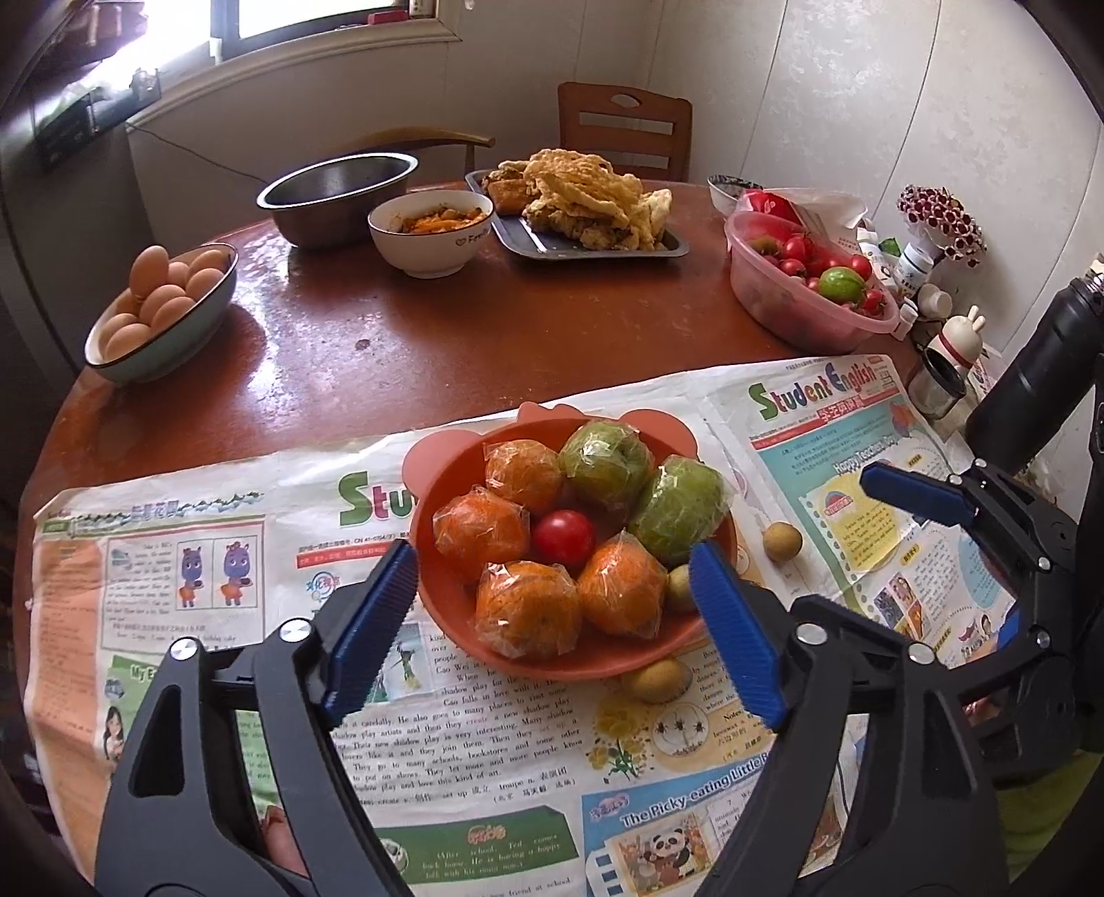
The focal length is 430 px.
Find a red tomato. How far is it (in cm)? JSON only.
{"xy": [563, 539], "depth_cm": 18.6}
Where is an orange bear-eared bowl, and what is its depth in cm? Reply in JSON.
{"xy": [441, 593], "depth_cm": 17.0}
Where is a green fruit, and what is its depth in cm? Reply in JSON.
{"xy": [842, 286], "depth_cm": 30.5}
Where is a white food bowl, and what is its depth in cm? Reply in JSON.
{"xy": [428, 251], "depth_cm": 31.3}
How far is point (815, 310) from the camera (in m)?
0.303
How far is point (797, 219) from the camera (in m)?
0.401
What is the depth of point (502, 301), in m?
0.341
